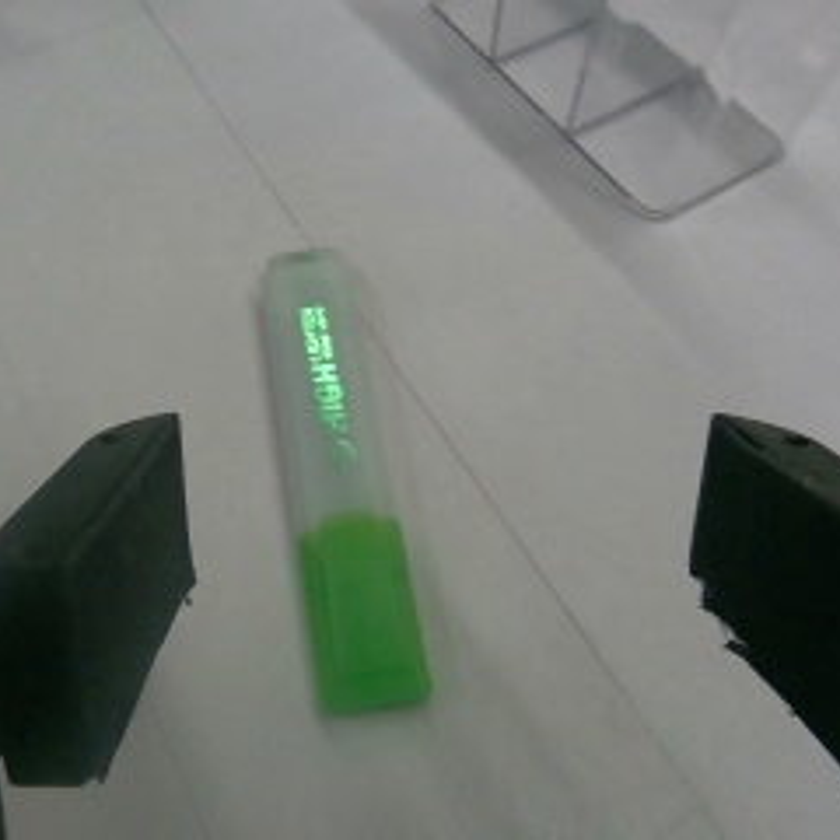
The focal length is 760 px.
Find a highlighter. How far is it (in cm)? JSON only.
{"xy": [344, 502], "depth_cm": 17.5}
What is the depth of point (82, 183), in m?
0.239
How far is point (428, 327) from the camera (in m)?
0.212
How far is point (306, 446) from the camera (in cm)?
18.8
